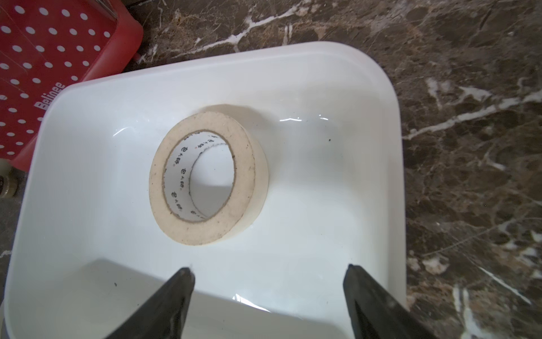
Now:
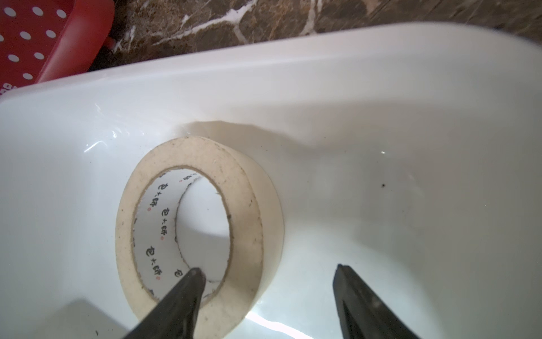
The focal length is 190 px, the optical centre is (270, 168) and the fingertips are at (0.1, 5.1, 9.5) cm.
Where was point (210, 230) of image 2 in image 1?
[216, 182]
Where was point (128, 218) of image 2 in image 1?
[160, 169]
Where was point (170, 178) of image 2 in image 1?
[190, 142]
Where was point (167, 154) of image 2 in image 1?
[190, 124]
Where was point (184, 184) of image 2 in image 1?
[197, 151]
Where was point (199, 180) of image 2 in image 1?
[208, 150]
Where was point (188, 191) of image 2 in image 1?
[199, 158]
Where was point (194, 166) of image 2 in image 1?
[210, 129]
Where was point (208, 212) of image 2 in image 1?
[214, 171]
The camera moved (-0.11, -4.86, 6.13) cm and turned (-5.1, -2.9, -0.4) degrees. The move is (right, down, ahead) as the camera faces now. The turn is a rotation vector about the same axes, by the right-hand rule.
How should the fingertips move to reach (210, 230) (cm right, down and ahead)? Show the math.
Match in image 1: (216, 182)
Lens distortion: small
Corrected for the turn = (216, 182) rotated by (5.1, 2.9, 0.4) degrees = (226, 165)
Shift in y = 165 - 230 = -65 px
Pixels from centre = 165 - 168 = -3 px
Depth = (focal length * move down - pixels from centre * move ahead) / shift = (190 * (-4.86) - (-3) * 6.13) / (-65) = (-923.4 - (-18.39)) / (-65) = -905.01 / (-65) = 13.9 cm
Right of the camera: about -4.3 cm
Down from the camera: about 4.2 cm
Offset = (right, down, depth) - fingertips = (-4.3, 4.2, 13.9) - (0.1, 5.1, 9.5) = (-4.4, -0.9, 4.4) cm
Between the fingers? no
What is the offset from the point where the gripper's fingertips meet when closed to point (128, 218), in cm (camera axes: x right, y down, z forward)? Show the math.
Match in image 1: (160, 169)
Lens distortion: small
Corrected for the turn = (160, 169) rotated by (5.1, 2.9, 0.4) degrees = (172, 152)
Shift in y = 152 - 218 = -66 px
Pixels from centre = 152 - 168 = -16 px
Depth = (focal length * move down - pixels from centre * move ahead) / shift = (190 * (-4.86) - (-16) * 6.13) / (-66) = (-923.4 - (-98.08)) / (-66) = -825.32 / (-66) = 12.5 cm
Right of the camera: about -9.3 cm
Down from the camera: about 3.1 cm
Offset = (right, down, depth) - fingertips = (-9.3, 3.1, 12.5) - (0.1, 5.1, 9.5) = (-9.4, -2.0, 3.0) cm
Between the fingers? no
